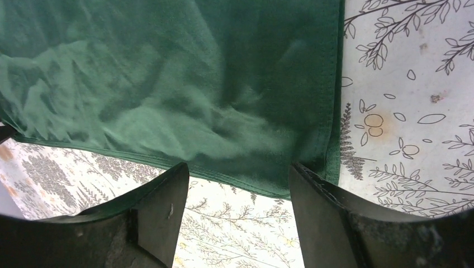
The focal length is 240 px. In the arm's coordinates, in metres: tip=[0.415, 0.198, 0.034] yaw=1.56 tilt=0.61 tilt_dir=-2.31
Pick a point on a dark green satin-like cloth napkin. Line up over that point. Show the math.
Dark green satin-like cloth napkin: at (159, 83)
Where the gripper would land: (256, 146)
Gap right in the picture ≈ -0.079 m
Gap up in the picture ≈ 0.037 m
Picture right, in the arm's axes = (cos(yaw), sin(yaw)) = (cos(1.56), sin(1.56)) = (0.011, 1.000)
Picture up, in the arm's axes = (-sin(yaw), cos(yaw)) = (-1.000, 0.011)
Move = gap right × picture right + gap up × picture up = -0.079 × (0.011, 1.000) + 0.037 × (-1.000, 0.011) = (-0.038, -0.079) m
Target = tip + move = (0.415, 0.198) + (-0.038, -0.079) = (0.377, 0.119) m
Length of the move = √((-0.038)² + (-0.079)²) = 0.088 m
Lined up already (within 0.02 m)? 0.088 ≥ 0.02, so no
